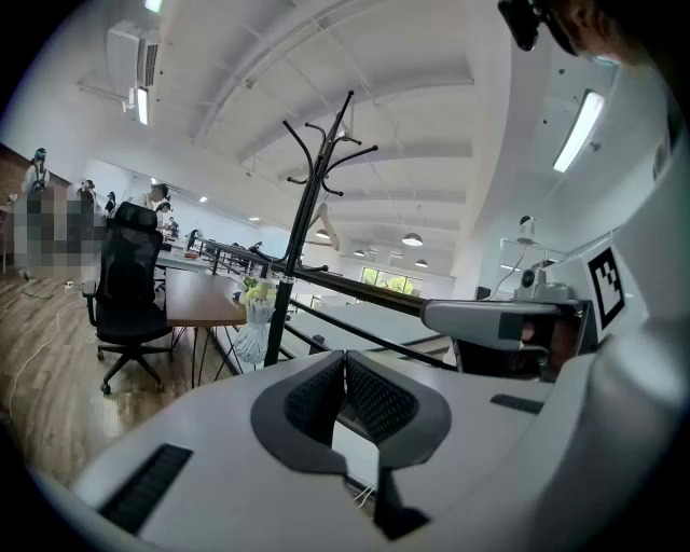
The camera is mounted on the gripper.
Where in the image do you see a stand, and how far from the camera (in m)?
(299, 231), 0.53 m
